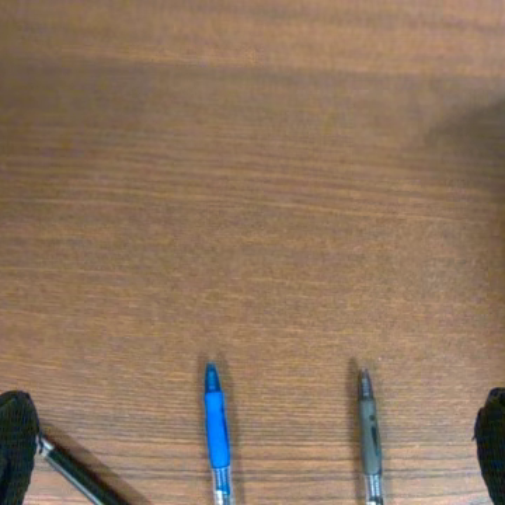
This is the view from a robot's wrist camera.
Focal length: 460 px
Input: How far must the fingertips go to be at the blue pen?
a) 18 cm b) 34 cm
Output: a
